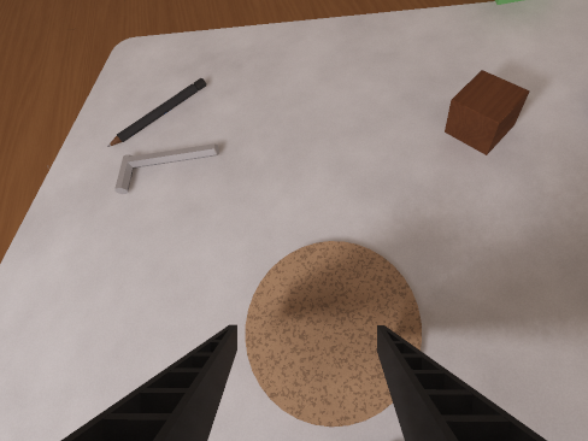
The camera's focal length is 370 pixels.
In the plane perpendicular to the gripper's axis, the tool must move to align with the hex key by 105mm to the left and 84mm up.
Counting only the direction the gripper points, the coaster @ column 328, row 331 is ahead of the jaw tips by 18mm.
For the jaws to point directly at the cube @ column 484, row 111, the camera frame direction is up.
The approach-axis offset between the TCP and the cube @ column 484, row 111 is 43mm.
The depth of the hex key is 263mm.
The end-effector-frame vertical offset from the gripper line to the pencil @ column 158, row 112 comes out to 121mm up.
